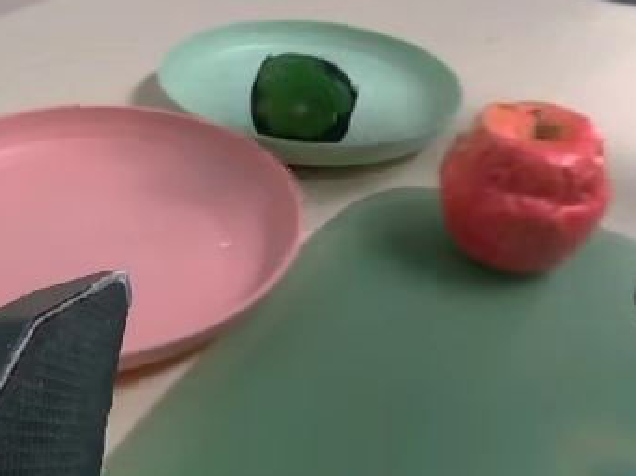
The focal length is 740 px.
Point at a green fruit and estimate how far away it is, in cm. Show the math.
Pixel: (302, 97)
Edge pixels: (251, 94), (355, 102)
Size in the image = √((355 − 251)² + (102 − 94)²) = 104 px
Actual size ≈ 5.6 cm
Distance from the camera = focal length × actual size ÷ size in the image = 740 × 5.6 ÷ 104 = 39.8 cm
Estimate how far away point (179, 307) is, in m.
0.304
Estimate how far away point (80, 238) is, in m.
0.340
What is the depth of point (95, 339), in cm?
9.0
